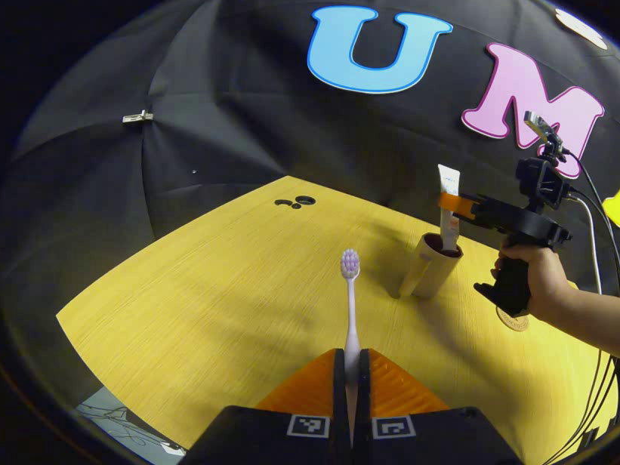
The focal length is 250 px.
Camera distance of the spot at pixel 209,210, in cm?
~69.0 cm.

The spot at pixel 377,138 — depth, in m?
~0.521 m.

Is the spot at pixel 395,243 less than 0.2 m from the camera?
No.

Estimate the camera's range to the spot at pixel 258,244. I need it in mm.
~410 mm.

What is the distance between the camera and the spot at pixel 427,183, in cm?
~53.7 cm.

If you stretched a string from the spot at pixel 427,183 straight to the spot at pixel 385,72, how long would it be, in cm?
~32.5 cm.

